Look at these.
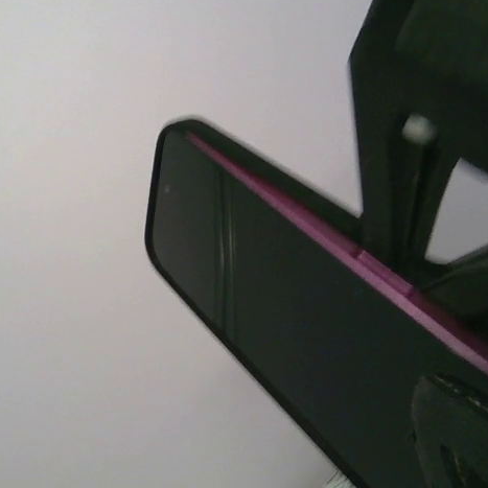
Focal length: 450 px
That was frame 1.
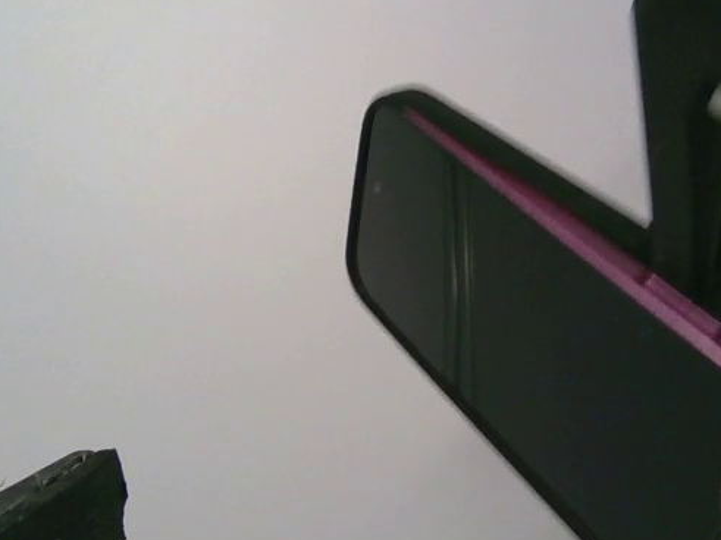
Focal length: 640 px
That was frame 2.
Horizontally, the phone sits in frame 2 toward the right.
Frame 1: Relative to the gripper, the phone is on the right.
